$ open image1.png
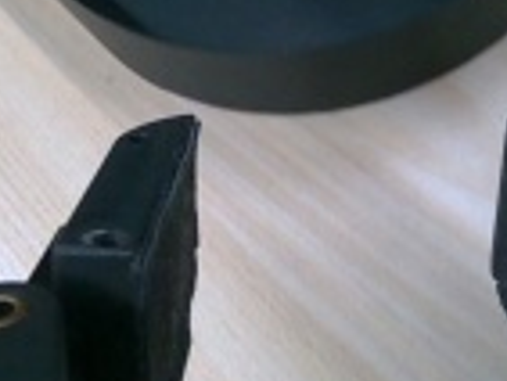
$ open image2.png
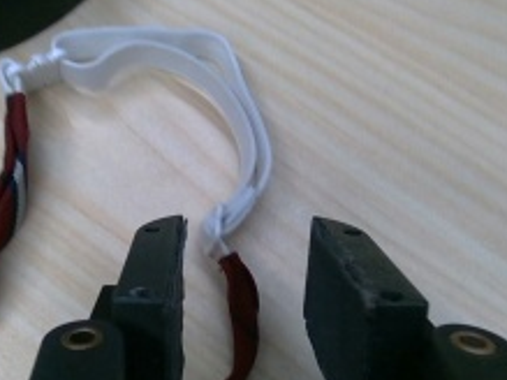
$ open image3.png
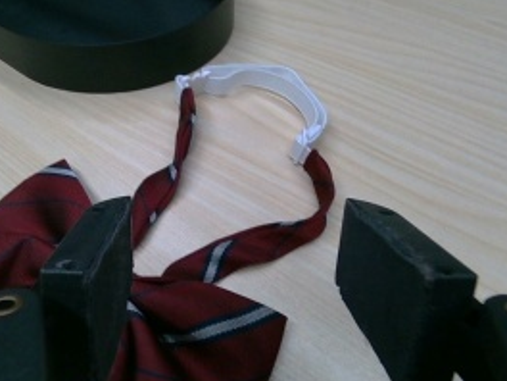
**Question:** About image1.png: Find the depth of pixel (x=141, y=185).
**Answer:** 3.3 in.

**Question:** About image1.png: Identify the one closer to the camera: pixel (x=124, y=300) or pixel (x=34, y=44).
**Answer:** Pixel (x=124, y=300).

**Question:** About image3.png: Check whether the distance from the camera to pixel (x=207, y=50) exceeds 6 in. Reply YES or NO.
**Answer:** YES.

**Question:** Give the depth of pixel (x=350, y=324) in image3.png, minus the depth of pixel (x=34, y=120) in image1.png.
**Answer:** -2.2 in.

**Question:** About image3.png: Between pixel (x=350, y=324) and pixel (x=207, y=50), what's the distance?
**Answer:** 6.5 in.

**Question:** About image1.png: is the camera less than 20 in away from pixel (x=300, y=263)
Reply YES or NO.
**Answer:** YES.

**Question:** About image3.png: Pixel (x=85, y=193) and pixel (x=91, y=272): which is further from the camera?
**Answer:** Pixel (x=85, y=193).

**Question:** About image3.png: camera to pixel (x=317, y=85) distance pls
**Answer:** 9.4 in.

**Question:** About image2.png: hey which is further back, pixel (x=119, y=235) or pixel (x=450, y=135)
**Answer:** Pixel (x=450, y=135).

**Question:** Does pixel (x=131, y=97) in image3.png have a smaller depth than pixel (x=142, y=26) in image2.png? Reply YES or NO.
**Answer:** NO.

